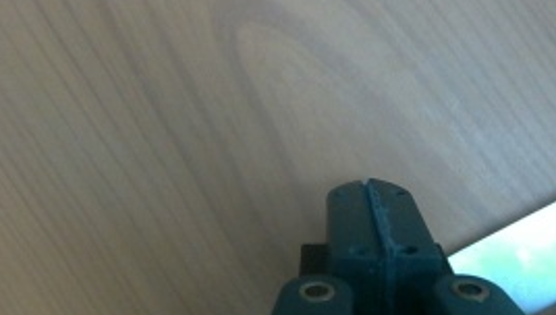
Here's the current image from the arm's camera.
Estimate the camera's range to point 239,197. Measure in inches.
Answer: 4.7 in, roughly.
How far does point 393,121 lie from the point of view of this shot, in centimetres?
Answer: About 11.2 cm.
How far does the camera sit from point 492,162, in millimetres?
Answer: 105 mm from the camera.
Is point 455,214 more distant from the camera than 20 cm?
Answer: Nope
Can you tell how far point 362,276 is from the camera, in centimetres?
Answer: 7.3 cm, roughly.
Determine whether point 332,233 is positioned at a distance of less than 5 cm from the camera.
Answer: Nope
